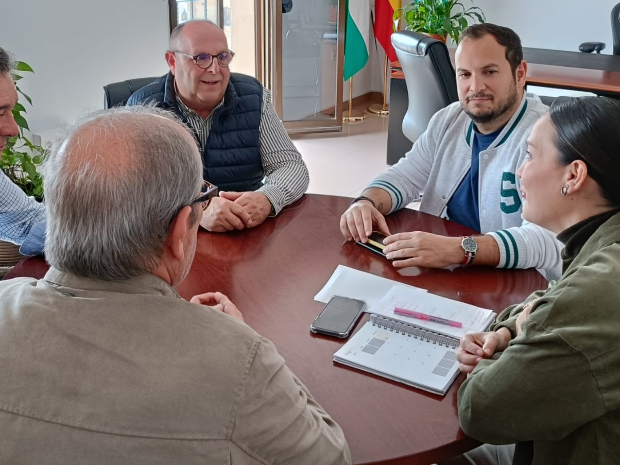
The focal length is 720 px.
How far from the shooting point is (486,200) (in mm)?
2043

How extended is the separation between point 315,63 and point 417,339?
449 cm

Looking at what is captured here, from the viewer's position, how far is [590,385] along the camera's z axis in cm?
105

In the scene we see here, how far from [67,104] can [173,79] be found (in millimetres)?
1713

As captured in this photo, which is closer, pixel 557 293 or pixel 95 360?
pixel 95 360

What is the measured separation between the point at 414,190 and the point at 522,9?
13.8 ft

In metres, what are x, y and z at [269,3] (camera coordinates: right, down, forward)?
(-0.29, -1.66, 5.12)

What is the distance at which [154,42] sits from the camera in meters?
4.24

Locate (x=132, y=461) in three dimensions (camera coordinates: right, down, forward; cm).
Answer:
(-19, 25, 79)

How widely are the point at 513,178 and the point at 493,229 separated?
0.16 m

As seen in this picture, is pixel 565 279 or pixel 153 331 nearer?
pixel 153 331

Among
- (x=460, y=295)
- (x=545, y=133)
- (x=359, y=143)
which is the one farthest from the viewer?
(x=359, y=143)

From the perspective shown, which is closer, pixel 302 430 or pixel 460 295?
pixel 302 430

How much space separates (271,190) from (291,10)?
11.9 ft

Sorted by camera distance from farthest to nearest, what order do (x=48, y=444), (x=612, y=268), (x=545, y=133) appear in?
1. (x=545, y=133)
2. (x=612, y=268)
3. (x=48, y=444)

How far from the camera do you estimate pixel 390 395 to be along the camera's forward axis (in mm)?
1249

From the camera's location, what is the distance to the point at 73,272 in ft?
2.91

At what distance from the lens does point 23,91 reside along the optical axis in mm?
3479

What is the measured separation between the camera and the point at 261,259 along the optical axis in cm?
174

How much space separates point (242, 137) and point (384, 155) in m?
2.83

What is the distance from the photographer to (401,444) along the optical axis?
3.73ft

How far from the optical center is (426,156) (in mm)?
2172

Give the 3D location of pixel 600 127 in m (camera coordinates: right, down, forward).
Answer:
(0.47, -0.17, 1.19)
